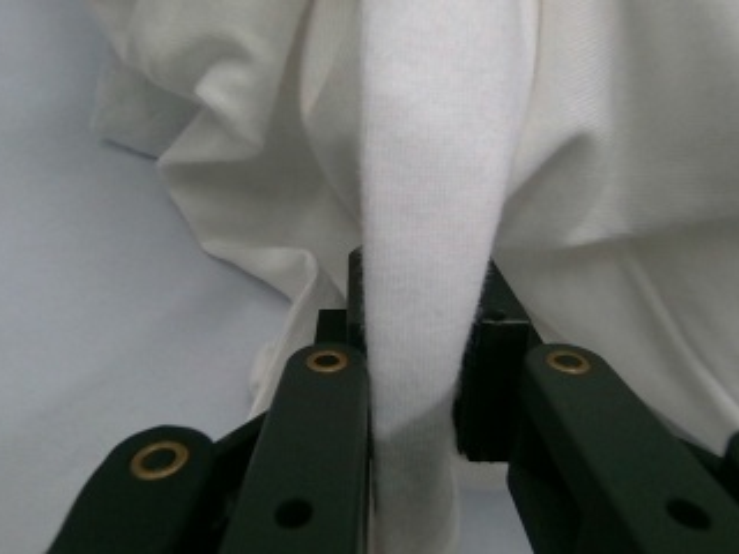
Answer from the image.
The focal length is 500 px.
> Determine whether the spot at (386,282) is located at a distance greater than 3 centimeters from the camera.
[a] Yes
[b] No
a
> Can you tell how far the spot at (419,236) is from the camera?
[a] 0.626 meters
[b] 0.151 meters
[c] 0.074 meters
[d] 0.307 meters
c
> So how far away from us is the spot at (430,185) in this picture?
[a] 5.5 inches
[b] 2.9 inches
b
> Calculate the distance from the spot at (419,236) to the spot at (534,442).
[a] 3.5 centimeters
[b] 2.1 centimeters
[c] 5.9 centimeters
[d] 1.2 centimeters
a
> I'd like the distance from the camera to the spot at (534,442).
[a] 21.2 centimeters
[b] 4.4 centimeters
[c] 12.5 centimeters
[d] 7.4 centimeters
d
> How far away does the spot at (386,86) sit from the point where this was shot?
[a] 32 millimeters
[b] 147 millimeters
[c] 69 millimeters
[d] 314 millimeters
c
